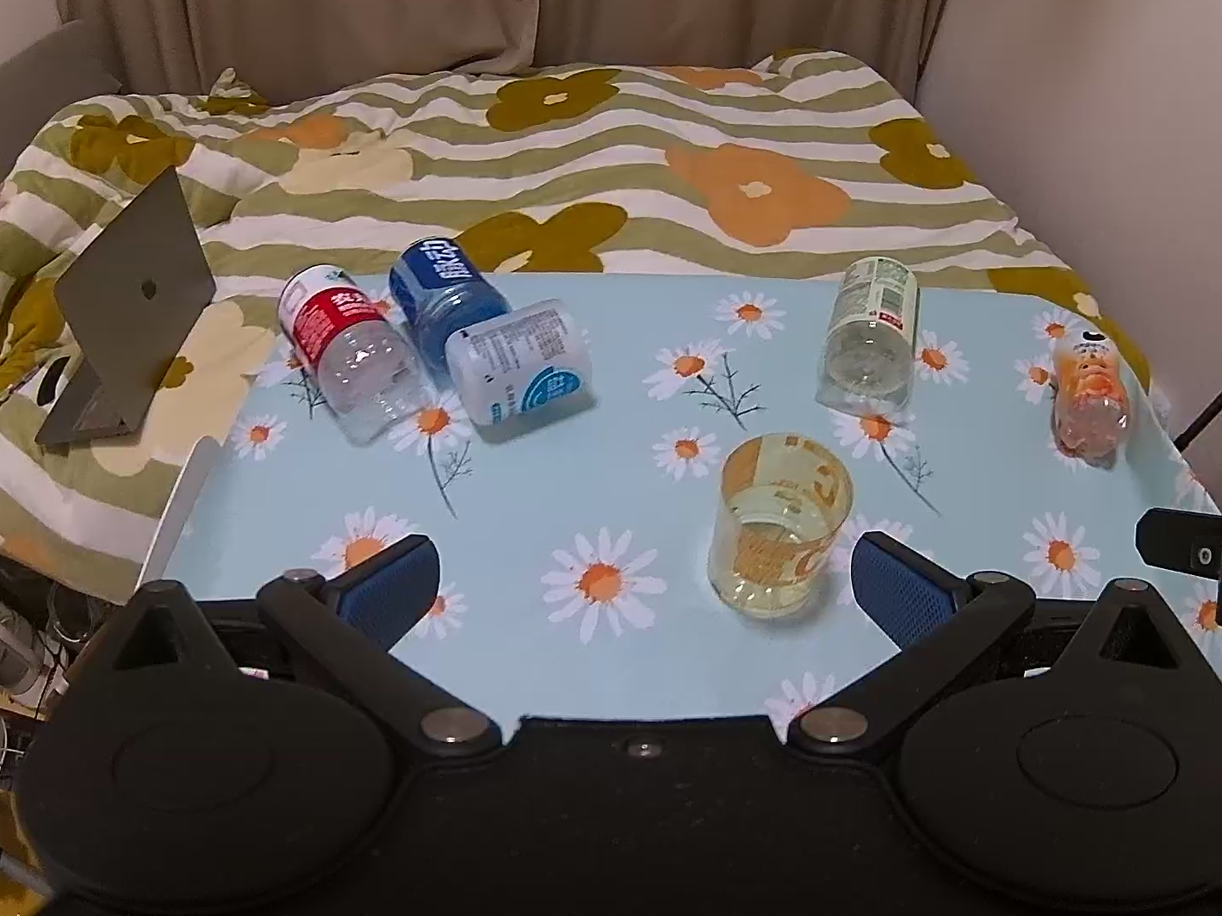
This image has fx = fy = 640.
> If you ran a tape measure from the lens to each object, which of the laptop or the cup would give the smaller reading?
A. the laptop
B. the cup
B.
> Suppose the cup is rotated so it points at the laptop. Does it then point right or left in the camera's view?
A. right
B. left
B.
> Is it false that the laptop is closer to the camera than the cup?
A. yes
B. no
A.
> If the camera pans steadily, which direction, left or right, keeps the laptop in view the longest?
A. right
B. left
B.
